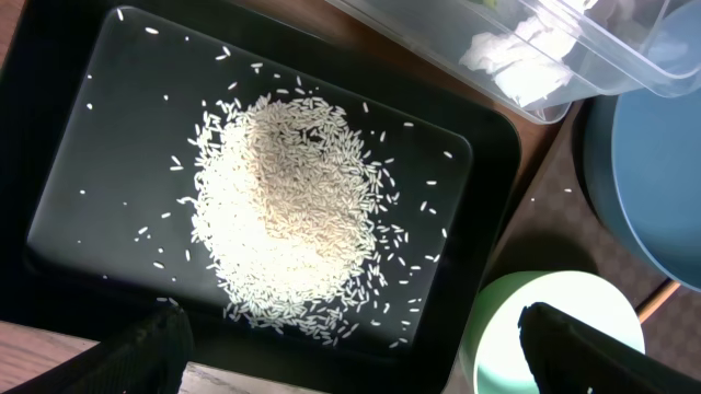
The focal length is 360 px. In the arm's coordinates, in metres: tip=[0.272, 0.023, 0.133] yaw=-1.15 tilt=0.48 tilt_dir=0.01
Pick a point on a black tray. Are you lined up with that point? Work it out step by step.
Black tray: at (79, 305)
Spot straight below the gripper: (308, 245)
Error right in the image ≈ -0.130 m
Error up in the image ≈ -0.032 m
Image right, in the arm's axes = (cos(yaw), sin(yaw)) = (cos(-1.15), sin(-1.15)) = (0.408, -0.913)
Image up, in the arm's axes = (-sin(yaw), cos(yaw)) = (0.913, 0.408)
Move = error right × image right + error up × image up = -0.130 × (0.408, -0.913) + (-0.032) × (0.913, 0.408) = (-0.082, 0.106) m
New position = tip + move = (0.272, 0.023) + (-0.082, 0.106) = (0.190, 0.129) m
Length of the move = √((-0.082)² + 0.106²) = 0.134 m
Lined up (within 0.02 m)? 0.134 ≥ 0.02, so no
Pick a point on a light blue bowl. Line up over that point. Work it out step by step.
Light blue bowl: at (643, 126)
Spot straight below the gripper: (308, 245)
Error right in the image ≈ 0.259 m
Error up in the image ≈ 0.088 m
Image right, in the arm's axes = (cos(yaw), sin(yaw)) = (cos(-1.15), sin(-1.15)) = (0.408, -0.913)
Image up, in the arm's axes = (-sin(yaw), cos(yaw)) = (0.913, 0.408)
Move = error right × image right + error up × image up = 0.259 × (0.408, -0.913) + 0.088 × (0.913, 0.408) = (0.186, -0.201) m
New position = tip + move = (0.272, 0.023) + (0.186, -0.201) = (0.458, -0.178) m
Length of the move = √(0.186² + (-0.201)²) = 0.274 m
Already lined up (within 0.02 m)? 0.274 ≥ 0.02, so no
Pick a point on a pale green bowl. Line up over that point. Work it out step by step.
Pale green bowl: at (573, 290)
Spot straight below the gripper: (308, 245)
Error right in the image ≈ 0.176 m
Error up in the image ≈ -0.031 m
Image right, in the arm's axes = (cos(yaw), sin(yaw)) = (cos(-1.15), sin(-1.15)) = (0.408, -0.913)
Image up, in the arm's axes = (-sin(yaw), cos(yaw)) = (0.913, 0.408)
Move = error right × image right + error up × image up = 0.176 × (0.408, -0.913) + (-0.031) × (0.913, 0.408) = (0.044, -0.173) m
New position = tip + move = (0.272, 0.023) + (0.044, -0.173) = (0.316, -0.150) m
Length of the move = √(0.044² + (-0.173)²) = 0.179 m
Already lined up (within 0.02 m)? 0.179 ≥ 0.02, so no
